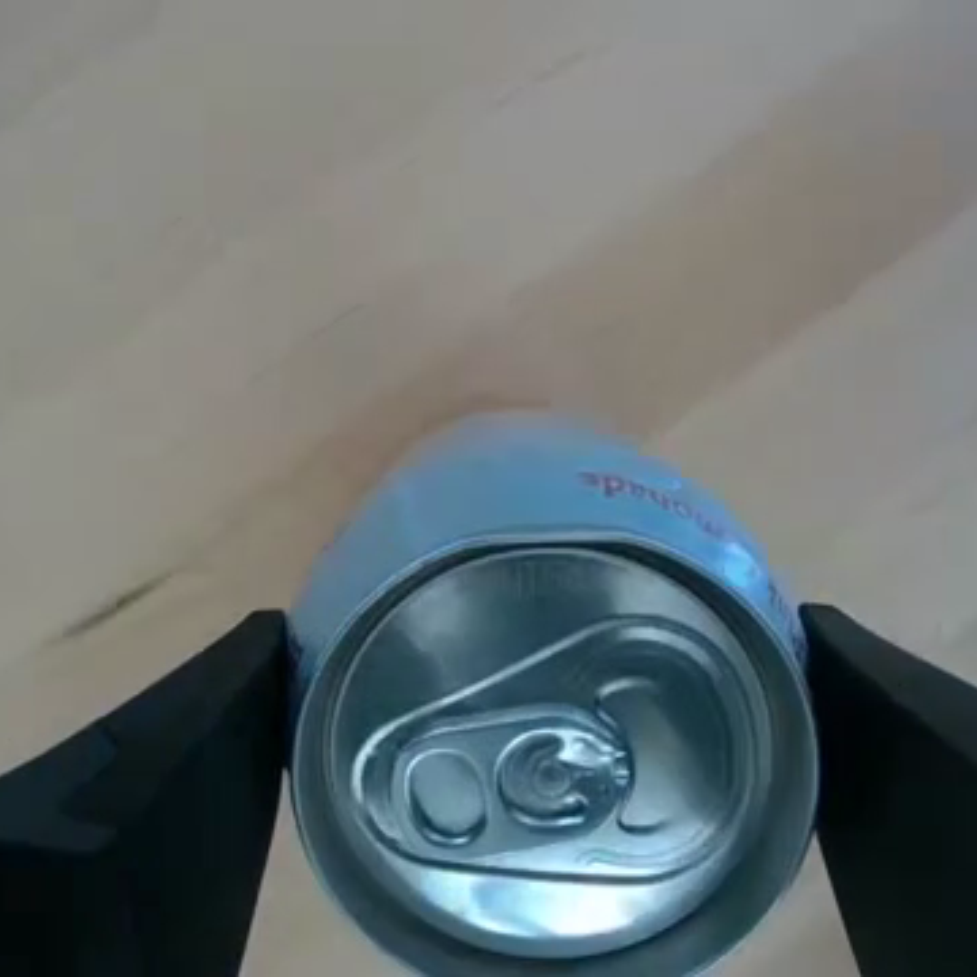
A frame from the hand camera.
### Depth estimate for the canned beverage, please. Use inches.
4 inches

